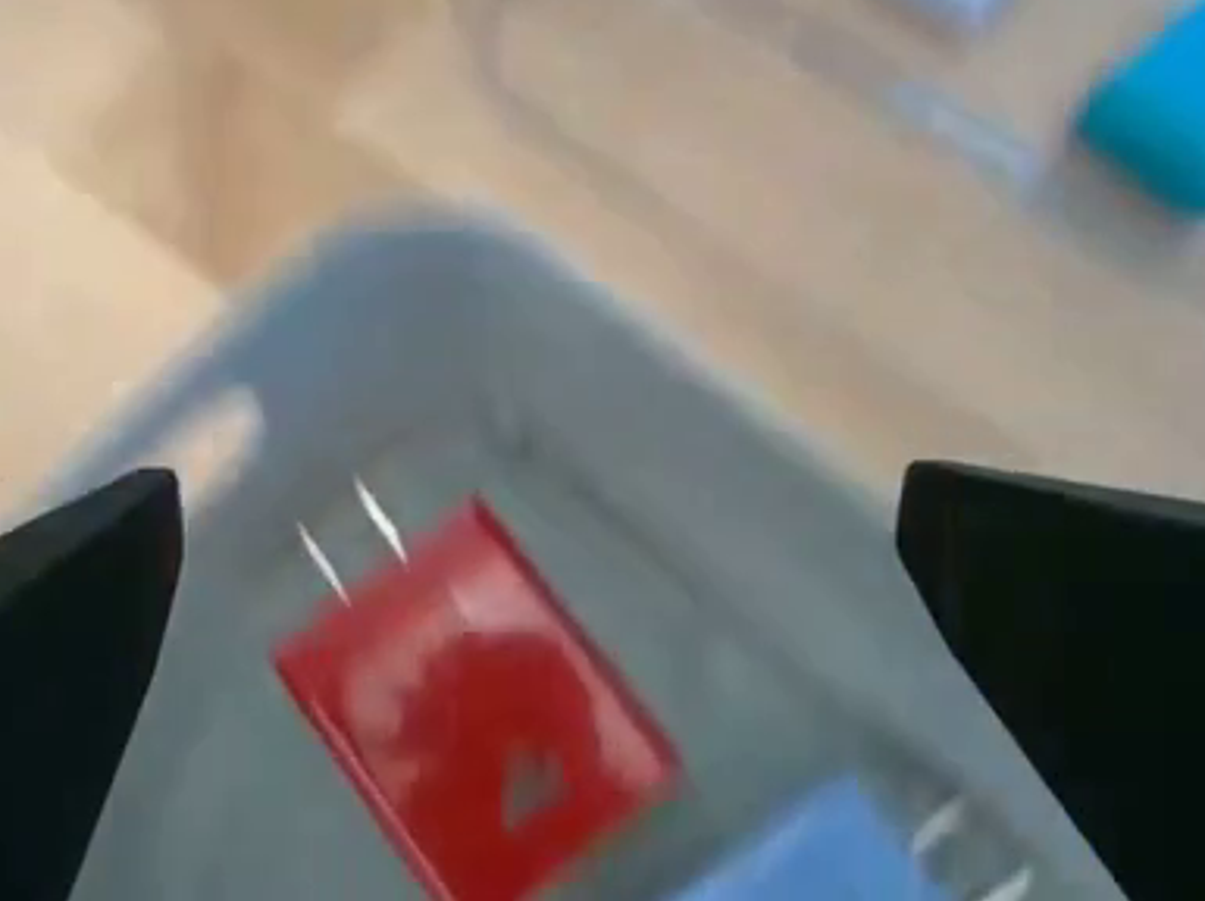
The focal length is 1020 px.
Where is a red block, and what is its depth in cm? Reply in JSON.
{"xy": [471, 699], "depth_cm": 16.4}
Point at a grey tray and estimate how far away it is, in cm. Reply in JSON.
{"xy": [399, 330], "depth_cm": 17.2}
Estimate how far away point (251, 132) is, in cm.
24.5
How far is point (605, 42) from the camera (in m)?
0.250
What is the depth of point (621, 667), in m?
0.194
